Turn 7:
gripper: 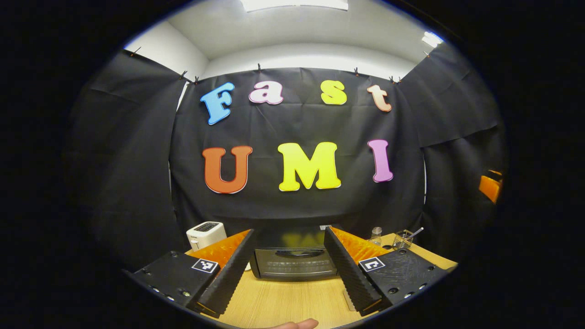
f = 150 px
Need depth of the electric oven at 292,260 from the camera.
Estimated at 35.4 cm.
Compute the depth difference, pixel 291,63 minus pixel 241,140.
12.2 cm.
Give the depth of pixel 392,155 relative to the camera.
That's 77.9 cm.
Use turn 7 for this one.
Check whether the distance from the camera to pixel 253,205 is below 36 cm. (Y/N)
N
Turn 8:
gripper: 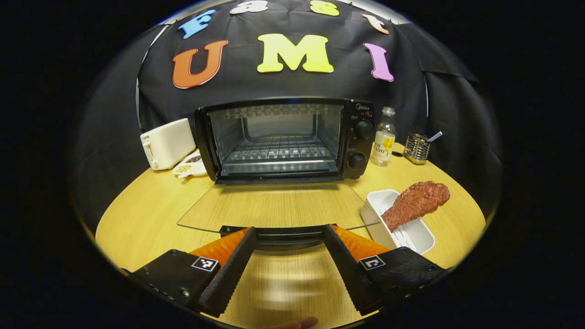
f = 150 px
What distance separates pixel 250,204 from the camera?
Its depth is about 25.6 cm.
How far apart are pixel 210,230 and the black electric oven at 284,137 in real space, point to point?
36.1 cm
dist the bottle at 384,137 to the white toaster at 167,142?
Around 64.4 cm.
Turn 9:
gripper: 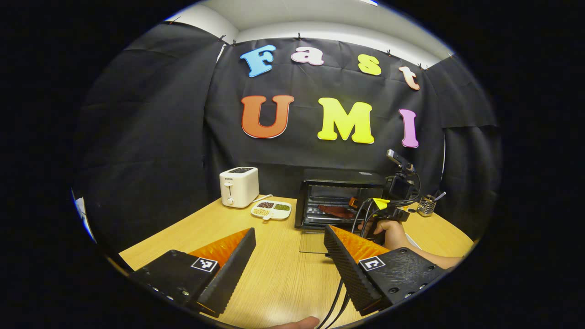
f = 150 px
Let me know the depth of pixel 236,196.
It's 53.5 cm away.
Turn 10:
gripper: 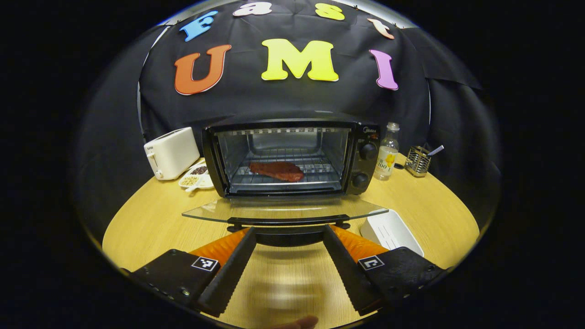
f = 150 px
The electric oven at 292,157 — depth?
Roughly 42.0 cm.
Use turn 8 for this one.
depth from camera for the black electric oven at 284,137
I'd estimate 45.4 cm.
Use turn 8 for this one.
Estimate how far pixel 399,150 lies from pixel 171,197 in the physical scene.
approx 77.3 cm
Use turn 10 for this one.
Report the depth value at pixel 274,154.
I'd estimate 44.0 cm.
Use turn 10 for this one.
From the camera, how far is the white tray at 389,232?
The white tray at 389,232 sits about 20.8 cm away.
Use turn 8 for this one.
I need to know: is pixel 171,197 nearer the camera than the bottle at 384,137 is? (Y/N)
Y
